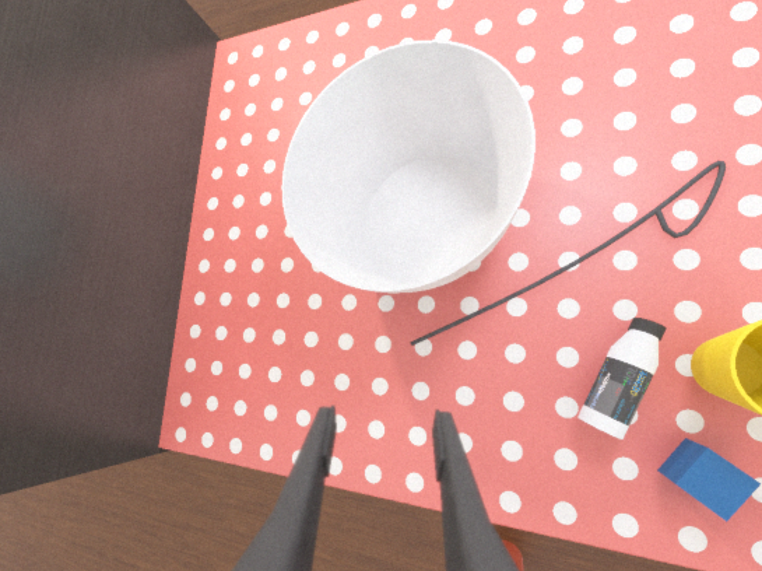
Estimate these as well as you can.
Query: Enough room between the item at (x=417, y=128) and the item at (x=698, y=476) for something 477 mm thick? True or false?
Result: false
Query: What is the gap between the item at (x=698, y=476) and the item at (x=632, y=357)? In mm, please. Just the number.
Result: 47
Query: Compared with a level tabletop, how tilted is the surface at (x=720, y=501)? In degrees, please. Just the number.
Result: 0
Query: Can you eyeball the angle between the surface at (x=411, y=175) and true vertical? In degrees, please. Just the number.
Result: 90
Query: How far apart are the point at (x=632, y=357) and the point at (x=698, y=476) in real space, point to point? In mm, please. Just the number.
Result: 115
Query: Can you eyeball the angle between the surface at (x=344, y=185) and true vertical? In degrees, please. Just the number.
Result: 16
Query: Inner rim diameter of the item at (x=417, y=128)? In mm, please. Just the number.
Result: 253
